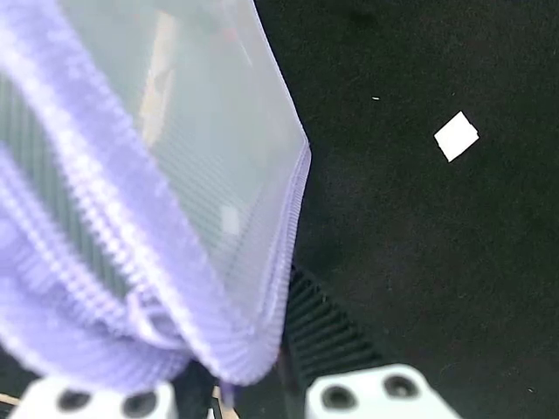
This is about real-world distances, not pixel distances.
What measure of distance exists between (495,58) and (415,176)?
86 millimetres

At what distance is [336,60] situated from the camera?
0.240 m

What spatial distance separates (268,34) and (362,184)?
0.359ft

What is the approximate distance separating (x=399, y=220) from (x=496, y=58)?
4.56 inches

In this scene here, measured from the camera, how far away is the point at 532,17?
0.788 feet

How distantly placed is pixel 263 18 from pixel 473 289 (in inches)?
8.95

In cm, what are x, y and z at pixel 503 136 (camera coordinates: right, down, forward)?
(14.8, -4.4, 25.7)

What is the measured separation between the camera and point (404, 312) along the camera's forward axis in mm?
279

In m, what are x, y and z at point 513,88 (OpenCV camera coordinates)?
(0.150, -0.073, 0.250)

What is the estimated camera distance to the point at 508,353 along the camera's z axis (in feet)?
0.949

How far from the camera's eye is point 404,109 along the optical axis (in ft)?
0.819

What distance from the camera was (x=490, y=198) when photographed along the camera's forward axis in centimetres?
26.5

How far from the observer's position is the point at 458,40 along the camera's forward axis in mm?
242

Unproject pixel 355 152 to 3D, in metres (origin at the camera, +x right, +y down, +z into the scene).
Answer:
(0.052, -0.034, 0.254)

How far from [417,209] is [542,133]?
0.306 ft

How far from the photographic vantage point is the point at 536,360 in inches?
11.46

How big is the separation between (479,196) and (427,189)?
0.116ft

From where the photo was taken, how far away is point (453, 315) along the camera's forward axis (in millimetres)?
282
